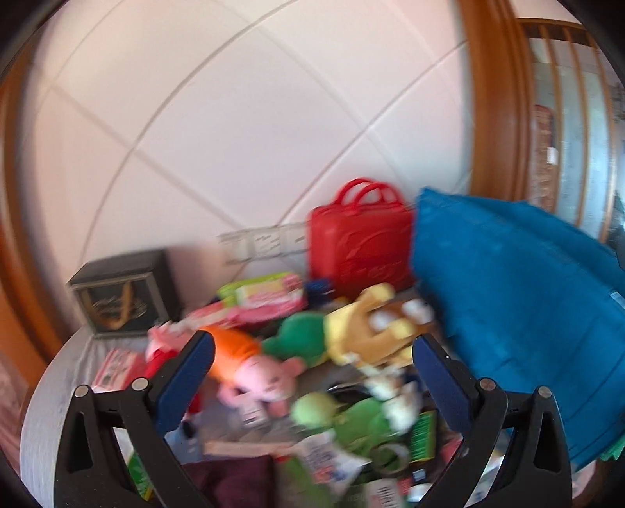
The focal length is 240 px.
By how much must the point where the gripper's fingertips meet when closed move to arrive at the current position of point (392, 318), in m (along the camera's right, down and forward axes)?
(0.112, 0.040, 0.184)

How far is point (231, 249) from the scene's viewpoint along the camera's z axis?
584mm

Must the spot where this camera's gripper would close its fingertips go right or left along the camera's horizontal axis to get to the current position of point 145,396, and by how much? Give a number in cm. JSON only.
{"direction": "left", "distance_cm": 5.5}

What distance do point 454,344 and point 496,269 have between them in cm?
18.7

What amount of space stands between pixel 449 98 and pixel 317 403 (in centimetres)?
96.4

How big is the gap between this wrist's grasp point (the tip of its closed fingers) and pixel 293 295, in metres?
0.341

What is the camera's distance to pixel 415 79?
531 millimetres

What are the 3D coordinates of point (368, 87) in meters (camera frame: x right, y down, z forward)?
(0.158, -0.485, 0.513)

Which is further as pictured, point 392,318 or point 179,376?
point 392,318

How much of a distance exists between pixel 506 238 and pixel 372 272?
0.333 meters

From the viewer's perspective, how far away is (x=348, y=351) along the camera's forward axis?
1.055 ft

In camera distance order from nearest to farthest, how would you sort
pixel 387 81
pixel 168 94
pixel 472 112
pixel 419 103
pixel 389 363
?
pixel 389 363 → pixel 168 94 → pixel 387 81 → pixel 419 103 → pixel 472 112

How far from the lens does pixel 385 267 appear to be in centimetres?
55.7

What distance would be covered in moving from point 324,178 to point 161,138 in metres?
0.423

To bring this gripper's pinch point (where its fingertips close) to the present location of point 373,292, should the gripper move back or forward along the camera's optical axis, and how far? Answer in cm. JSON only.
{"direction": "forward", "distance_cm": 19.5}

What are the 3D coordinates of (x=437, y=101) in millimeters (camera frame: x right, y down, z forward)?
(423, -549, 585)

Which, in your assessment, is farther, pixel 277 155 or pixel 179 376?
pixel 277 155

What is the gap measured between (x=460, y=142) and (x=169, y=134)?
3.069 ft

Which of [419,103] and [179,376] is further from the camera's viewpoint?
[419,103]

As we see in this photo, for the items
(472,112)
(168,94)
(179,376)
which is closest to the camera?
(179,376)

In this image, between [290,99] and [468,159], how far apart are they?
718mm

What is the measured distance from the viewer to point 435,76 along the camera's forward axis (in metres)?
0.539

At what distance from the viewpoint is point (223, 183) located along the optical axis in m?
0.517

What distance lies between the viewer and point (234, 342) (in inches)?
14.00

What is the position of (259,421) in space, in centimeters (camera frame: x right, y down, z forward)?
(-8.0, 24.1, 30.5)

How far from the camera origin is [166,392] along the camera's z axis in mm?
63

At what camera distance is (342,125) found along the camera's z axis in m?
0.545
